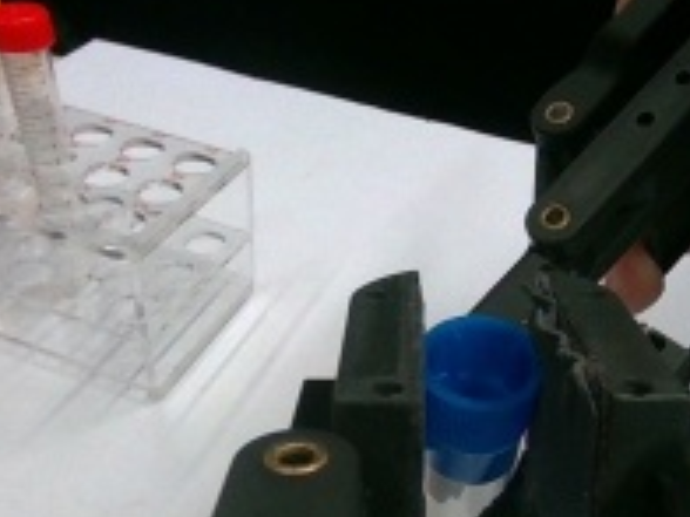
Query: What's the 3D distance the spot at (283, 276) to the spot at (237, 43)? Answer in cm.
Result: 77.4 centimeters
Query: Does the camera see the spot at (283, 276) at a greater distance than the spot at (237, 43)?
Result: No.
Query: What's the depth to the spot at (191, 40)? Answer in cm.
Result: Somewhere near 113.2 centimeters.
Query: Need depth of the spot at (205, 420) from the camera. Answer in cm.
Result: Somewhere near 29.6 centimeters.
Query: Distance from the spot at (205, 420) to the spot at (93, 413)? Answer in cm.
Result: 4.2 centimeters or so.
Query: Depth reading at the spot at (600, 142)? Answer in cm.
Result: Approximately 13.5 centimeters.
